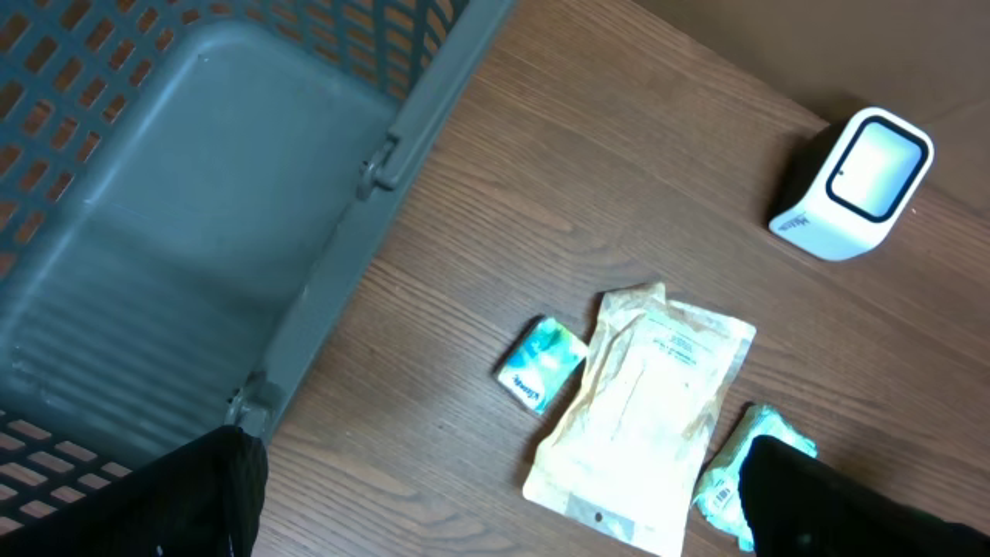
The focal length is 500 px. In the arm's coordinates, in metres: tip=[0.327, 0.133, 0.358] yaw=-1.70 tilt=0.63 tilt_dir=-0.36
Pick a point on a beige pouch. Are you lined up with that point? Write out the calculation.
Beige pouch: at (621, 455)
Spot straight below the gripper: (426, 378)
Gap right in the image ≈ 0.168 m
Gap up in the image ≈ -0.063 m
Image right, in the arm's axes = (cos(yaw), sin(yaw)) = (cos(-1.70), sin(-1.70)) = (-0.129, -0.992)
Image up, in the arm's axes = (-sin(yaw), cos(yaw)) = (0.992, -0.129)
Move = gap right · image right + gap up · image up = 0.168 · (-0.129, -0.992) + (-0.063) · (0.992, -0.129) = (-0.084, -0.159) m
Target = tip + move = (0.327, 0.133) + (-0.084, -0.159) = (0.243, -0.026) m
Length of the move = √((-0.084)² + (-0.159)²) = 0.180 m
Lined up (within 0.02 m)? 0.180 ≥ 0.02, so no
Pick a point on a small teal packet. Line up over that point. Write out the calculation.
Small teal packet: at (548, 355)
Spot straight below the gripper: (426, 378)
Gap right in the image ≈ 0.103 m
Gap up in the image ≈ 0.022 m
Image right, in the arm's axes = (cos(yaw), sin(yaw)) = (cos(-1.70), sin(-1.70)) = (-0.129, -0.992)
Image up, in the arm's axes = (-sin(yaw), cos(yaw)) = (0.992, -0.129)
Move = gap right · image right + gap up · image up = 0.103 · (-0.129, -0.992) + 0.022 · (0.992, -0.129) = (0.009, -0.105) m
Target = tip + move = (0.327, 0.133) + (0.009, -0.105) = (0.336, 0.028) m
Length of the move = √(0.009² + (-0.105)²) = 0.105 m
Lined up already (within 0.02 m)? 0.105 ≥ 0.02, so no
